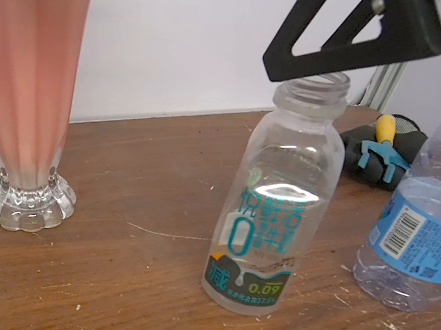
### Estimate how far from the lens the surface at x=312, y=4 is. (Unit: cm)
21

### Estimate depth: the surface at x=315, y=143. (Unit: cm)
26

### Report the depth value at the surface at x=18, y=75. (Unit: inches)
11

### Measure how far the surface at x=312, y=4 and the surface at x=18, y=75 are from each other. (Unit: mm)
190

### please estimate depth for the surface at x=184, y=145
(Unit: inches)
21

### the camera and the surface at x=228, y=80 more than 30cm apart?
yes

